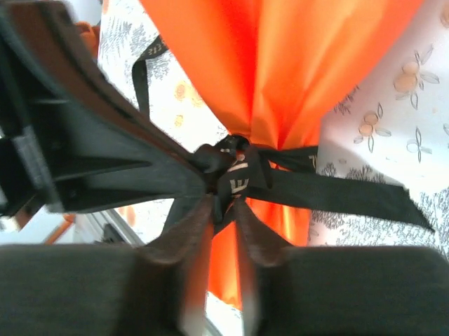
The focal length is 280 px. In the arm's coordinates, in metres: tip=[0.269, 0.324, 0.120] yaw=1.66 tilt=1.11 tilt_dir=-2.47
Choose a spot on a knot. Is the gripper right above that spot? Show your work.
Knot: at (226, 204)
Spot straight below the gripper: (281, 194)
Error right in the picture ≈ -0.003 m
Error up in the picture ≈ -0.002 m
Picture right, in the arm's axes = (cos(yaw), sin(yaw)) = (cos(1.66), sin(1.66)) = (-0.089, 0.996)
Picture up, in the arm's axes = (-sin(yaw), cos(yaw)) = (-0.996, -0.089)
Move = error right * picture right + error up * picture up = -0.003 * (-0.089, 0.996) + (-0.002) * (-0.996, -0.089) = (0.002, -0.003) m
New position = tip + move = (0.269, 0.324) + (0.002, -0.003) = (0.271, 0.321) m
Length of the move = sqrt(0.002^2 + (-0.003)^2) = 0.004 m
Lined up (within 0.02 m)? 0.004 < 0.02, so yes
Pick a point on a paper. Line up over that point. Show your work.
Paper: at (280, 63)
Spot straight below the gripper: (281, 194)
Error right in the picture ≈ 0.010 m
Error up in the picture ≈ 0.081 m
Picture right, in the arm's axes = (cos(yaw), sin(yaw)) = (cos(1.66), sin(1.66)) = (-0.089, 0.996)
Picture up, in the arm's axes = (-sin(yaw), cos(yaw)) = (-0.996, -0.089)
Move = error right * picture right + error up * picture up = 0.010 * (-0.089, 0.996) + 0.081 * (-0.996, -0.089) = (-0.082, 0.003) m
New position = tip + move = (0.269, 0.324) + (-0.082, 0.003) = (0.187, 0.327) m
Length of the move = sqrt((-0.082)^2 + 0.003^2) = 0.082 m
Lined up before moving (within 0.02 m)? 0.082 >= 0.02, so no
